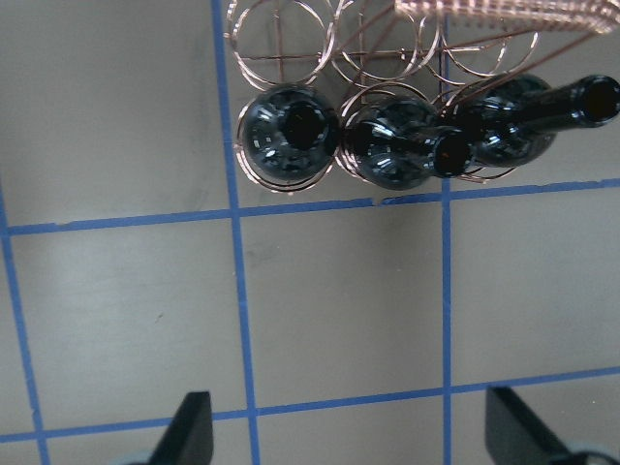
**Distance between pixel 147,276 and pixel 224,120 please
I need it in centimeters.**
19.1

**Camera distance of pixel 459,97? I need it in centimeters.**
37.9

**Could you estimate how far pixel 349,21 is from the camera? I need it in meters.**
0.472

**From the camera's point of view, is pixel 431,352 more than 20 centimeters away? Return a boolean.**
True

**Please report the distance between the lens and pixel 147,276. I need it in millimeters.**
499

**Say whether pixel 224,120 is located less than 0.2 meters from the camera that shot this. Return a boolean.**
False

